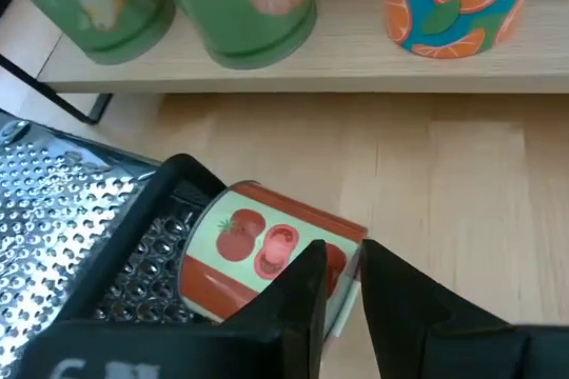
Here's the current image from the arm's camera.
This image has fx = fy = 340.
1. By how much, and which way, is the tomato-label can seen at (254, 253) off to the side of the gripper?
a) 2.9 cm to the left
b) 2.9 cm to the right
a)
2. Report the distance the tomato-label can seen at (254, 253) lies ahead of the fingertips along the gripper's heading.
0.6 cm
